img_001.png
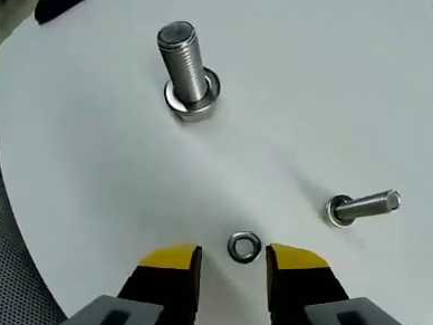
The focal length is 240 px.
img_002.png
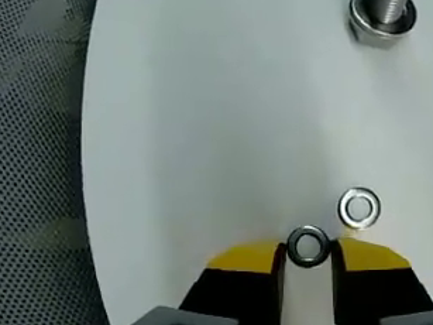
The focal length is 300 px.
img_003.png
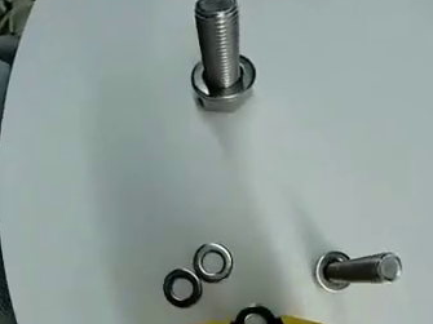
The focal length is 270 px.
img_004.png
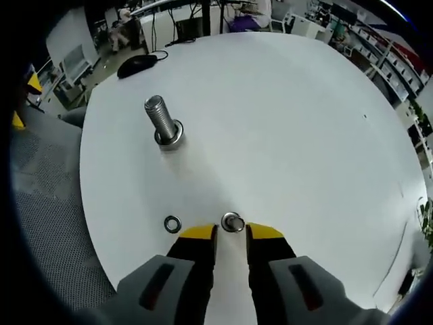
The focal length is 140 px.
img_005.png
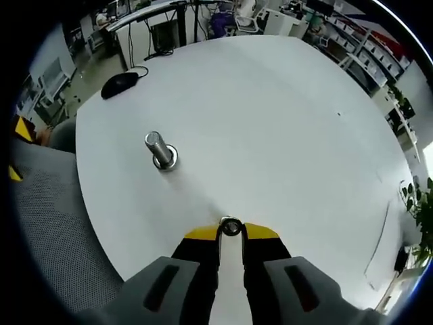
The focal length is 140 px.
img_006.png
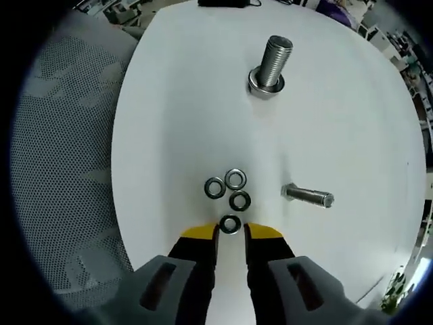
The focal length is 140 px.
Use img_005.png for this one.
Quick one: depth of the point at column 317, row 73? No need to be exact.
15 inches
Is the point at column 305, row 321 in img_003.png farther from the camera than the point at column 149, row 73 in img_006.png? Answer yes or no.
no
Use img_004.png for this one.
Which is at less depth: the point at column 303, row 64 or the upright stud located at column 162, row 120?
the upright stud located at column 162, row 120
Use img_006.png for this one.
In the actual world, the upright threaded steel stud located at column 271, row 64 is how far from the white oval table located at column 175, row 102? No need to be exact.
4 inches
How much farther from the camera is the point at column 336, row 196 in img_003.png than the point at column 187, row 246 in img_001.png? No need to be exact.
1 inch
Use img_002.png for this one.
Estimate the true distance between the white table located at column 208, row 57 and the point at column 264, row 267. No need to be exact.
5 inches
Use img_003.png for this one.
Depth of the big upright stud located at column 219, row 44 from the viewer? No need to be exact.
5 inches
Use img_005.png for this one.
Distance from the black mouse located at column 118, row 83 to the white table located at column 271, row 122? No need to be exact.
14 inches
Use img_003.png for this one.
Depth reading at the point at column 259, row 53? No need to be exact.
7 inches
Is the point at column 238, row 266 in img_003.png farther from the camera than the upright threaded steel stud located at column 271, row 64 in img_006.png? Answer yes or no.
yes
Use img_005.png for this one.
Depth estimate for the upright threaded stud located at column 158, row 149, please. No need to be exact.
6 inches
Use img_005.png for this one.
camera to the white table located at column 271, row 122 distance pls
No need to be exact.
10 inches
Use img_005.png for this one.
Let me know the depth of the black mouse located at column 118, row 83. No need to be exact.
9 inches
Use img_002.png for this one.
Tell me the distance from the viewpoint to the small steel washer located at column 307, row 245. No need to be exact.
5 inches
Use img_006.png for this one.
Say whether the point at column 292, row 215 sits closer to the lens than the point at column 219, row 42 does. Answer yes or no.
yes
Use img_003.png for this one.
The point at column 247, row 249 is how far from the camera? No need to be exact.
5 inches
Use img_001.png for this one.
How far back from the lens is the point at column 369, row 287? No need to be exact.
5 inches
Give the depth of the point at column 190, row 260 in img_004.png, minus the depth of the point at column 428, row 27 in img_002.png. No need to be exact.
-3 inches
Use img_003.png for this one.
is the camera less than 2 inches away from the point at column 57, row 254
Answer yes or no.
no
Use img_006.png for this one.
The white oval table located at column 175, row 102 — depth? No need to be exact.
5 inches
